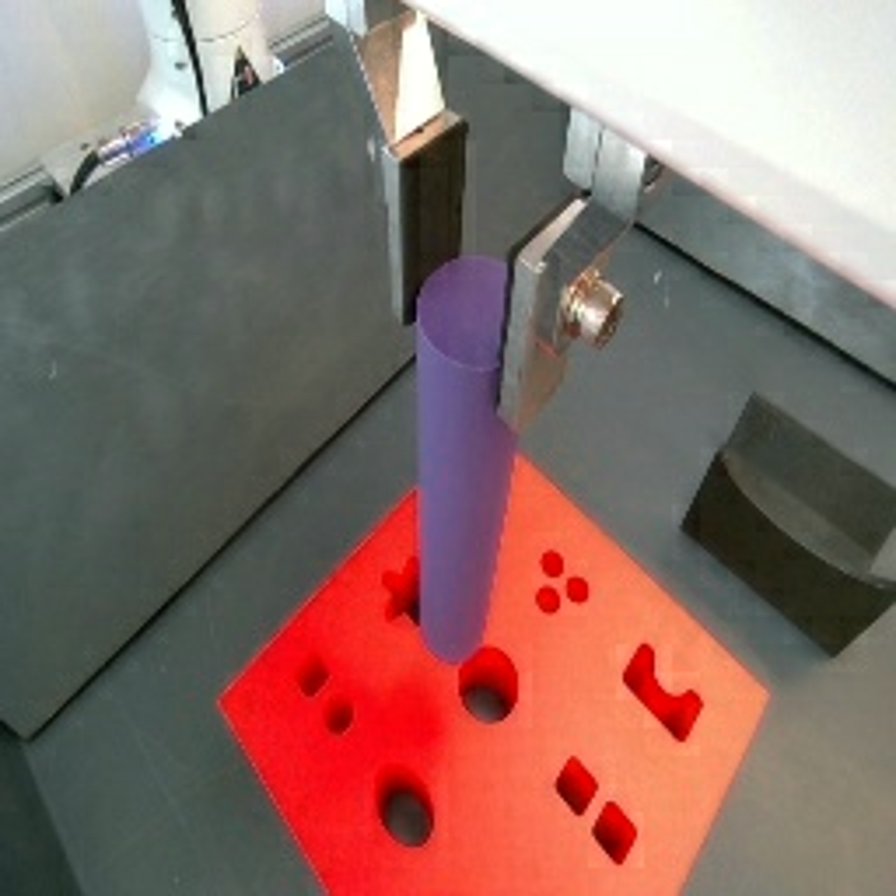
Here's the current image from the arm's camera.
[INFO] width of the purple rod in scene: 1.2 in
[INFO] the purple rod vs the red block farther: The red block
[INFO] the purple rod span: 6.3 in
